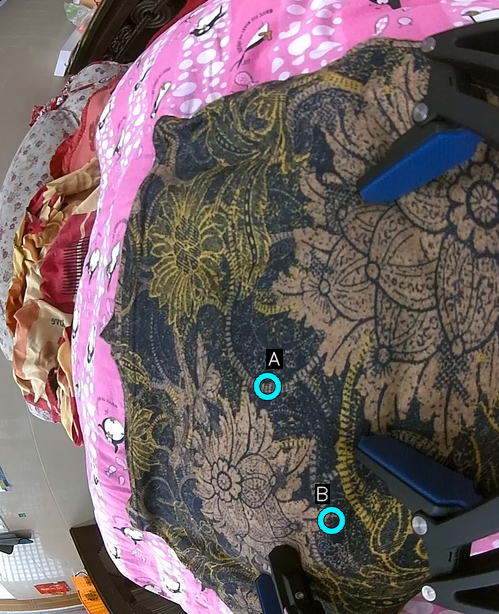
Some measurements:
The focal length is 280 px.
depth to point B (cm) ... 9.6
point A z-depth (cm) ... 13.5
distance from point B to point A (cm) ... 7.3
